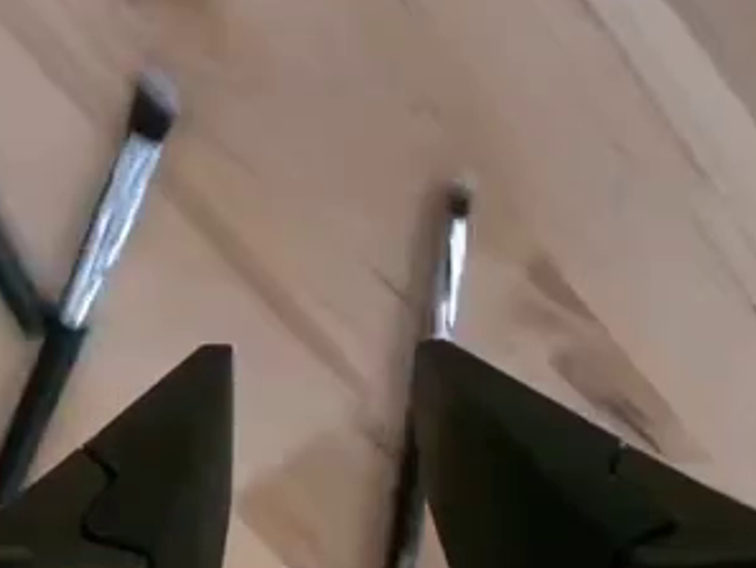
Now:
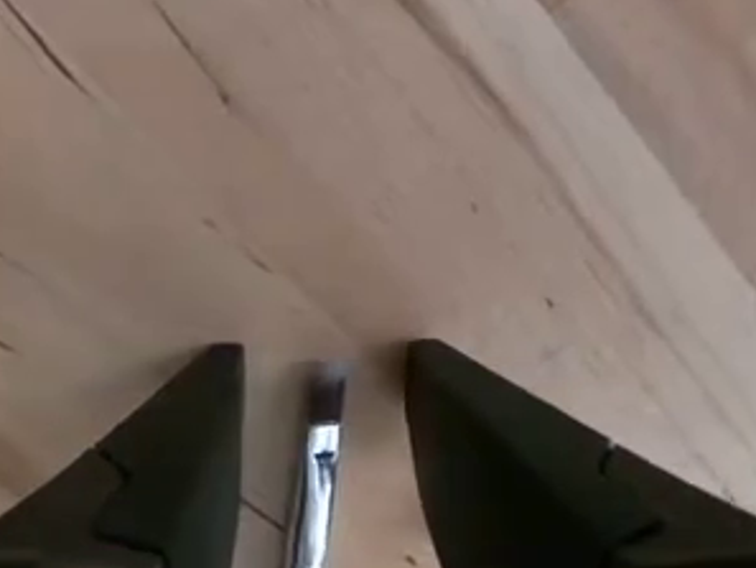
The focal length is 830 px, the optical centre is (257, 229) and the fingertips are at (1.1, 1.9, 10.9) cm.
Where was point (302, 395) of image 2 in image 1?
[444, 200]
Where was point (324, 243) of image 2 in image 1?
[461, 97]
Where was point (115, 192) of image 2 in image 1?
[324, 58]
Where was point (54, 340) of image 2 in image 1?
[274, 160]
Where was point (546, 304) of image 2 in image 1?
[617, 149]
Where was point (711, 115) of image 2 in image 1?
[738, 11]
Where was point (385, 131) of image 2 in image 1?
[506, 20]
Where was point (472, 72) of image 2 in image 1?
out of view
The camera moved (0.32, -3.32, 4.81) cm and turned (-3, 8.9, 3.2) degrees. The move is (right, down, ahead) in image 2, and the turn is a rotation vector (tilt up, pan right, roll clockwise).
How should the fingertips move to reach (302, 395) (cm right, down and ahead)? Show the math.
Match in image 1: (444, 200)
Lens distortion: small
With the camera's turn undone = (444, 200) rotated by (3, -8.9, -3.2) degrees = (309, 151)
Parallax in y = 151 − 395 = -244 px
Pixels from centre = 151 − 229 = -78 px
Depth = (focal length × move down − pixels from centre × move ahead) ÷ parallax = (830 × (-3.32) − (-78) × 4.81) ÷ (-244) = (-2755.6 − (-375.18)) ÷ (-244) = -2380.42 ÷ (-244) = 9.8 cm
Right of the camera = (x − centre x) × depth ÷ focal length = (302 − 257) × 9.8 ÷ 830 = 0.5 cm
Down from the camera = (y − centre y) × depth ÷ focal length = (395 − 229) × 9.8 ÷ 830 = 2.0 cm
Offset = (right, down, depth) − fingertips = (0.5, 2.0, 9.8) − (1.1, 1.9, 10.9) = (-0.6, 0.1, -1.1) cm
Between the fingers? yes
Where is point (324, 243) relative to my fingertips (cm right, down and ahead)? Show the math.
Match in image 1: (461, 97)
Lens distortion: small
With the camera's turn undone = (461, 97) rotated by (3, -8.9, -3.2) degrees = (321, 48)
Parallax in y = 48 − 243 = -195 px
Pixels from centre = 48 − 229 = -181 px
Depth = (focal length × move down − pixels from centre × move ahead) ÷ parallax = (830 × (-3.32) − (-181) × 4.81) ÷ (-195) = (-2755.6 − (-870.61)) ÷ (-195) = -1884.99 ÷ (-195) = 9.7 cm
Right of the camera = (x − centre x) × depth ÷ focal length = (324 − 257) × 9.7 ÷ 830 = 0.8 cm
Down from the camera = (y − centre y) × depth ÷ focal length = (243 − 229) × 9.7 ÷ 830 = 0.2 cm
Offset = (right, down, depth) − fingertips = (0.8, 0.2, 9.7) − (1.1, 1.9, 10.9) = (-0.3, -1.7, -1.2) cm
Between the fingers? no
